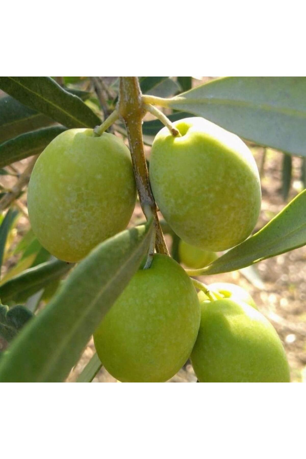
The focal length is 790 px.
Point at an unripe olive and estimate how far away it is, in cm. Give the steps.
Location: (80, 192)
Edge pixels: (58, 257), (103, 132)
Span in pixels = sqrt((103 - 58)^2 + (257 - 132)^2) = 133 px
True span ≈ 2.5 cm
Distance = focal length * true span / span in pixels = 790 * 2.5 / 133 = 14.8 cm
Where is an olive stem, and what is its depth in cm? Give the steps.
Location: (137, 149)
Edge pixels: (124, 76), (160, 253)
Span in pixels = sqrt((160 - 124)^2 + (253 - 76)^2) = 181 px
True span ≈ 3.5 cm
Distance = focal length * true span / span in pixels = 790 * 3.5 / 181 = 15.3 cm
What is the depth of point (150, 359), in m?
0.143
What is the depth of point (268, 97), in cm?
13.9
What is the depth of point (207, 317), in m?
0.158
